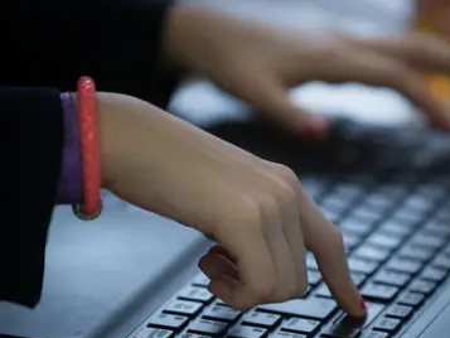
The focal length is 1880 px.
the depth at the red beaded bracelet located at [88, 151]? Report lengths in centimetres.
About 80.6 cm from the camera.

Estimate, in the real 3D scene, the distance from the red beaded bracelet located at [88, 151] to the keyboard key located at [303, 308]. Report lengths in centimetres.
About 12.1 cm.

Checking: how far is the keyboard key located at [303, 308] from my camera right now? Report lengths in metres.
About 0.843 m.

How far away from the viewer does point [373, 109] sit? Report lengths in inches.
48.7 in from the camera.

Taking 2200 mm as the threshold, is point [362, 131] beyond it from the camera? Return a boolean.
False

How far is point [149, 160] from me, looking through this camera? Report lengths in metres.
About 0.805 m from the camera.

